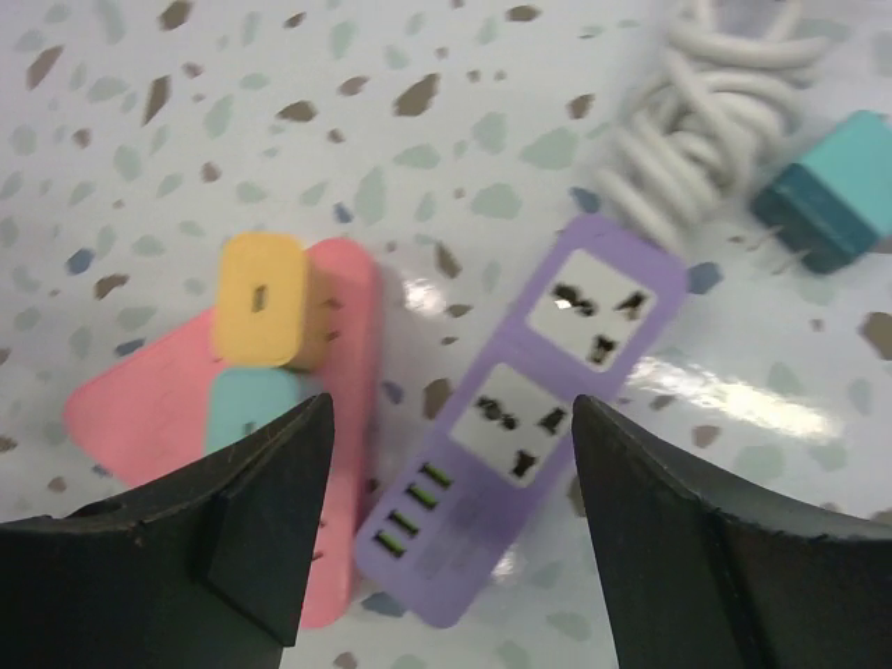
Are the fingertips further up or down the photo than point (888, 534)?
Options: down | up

up

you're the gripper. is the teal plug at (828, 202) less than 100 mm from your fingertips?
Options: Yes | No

No

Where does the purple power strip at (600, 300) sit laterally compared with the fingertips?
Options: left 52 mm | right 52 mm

right 52 mm

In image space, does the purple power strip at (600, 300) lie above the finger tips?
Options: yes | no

yes

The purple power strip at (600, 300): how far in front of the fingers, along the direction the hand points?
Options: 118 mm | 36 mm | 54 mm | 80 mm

54 mm

